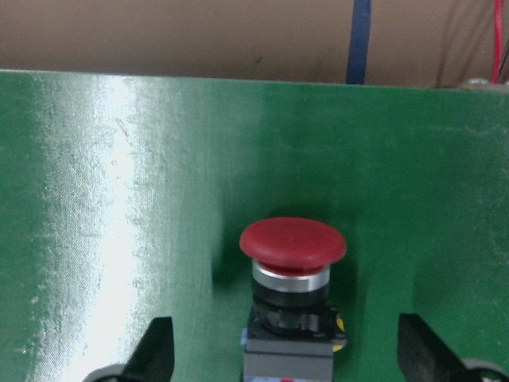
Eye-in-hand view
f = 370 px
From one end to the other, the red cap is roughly 40 millimetres.
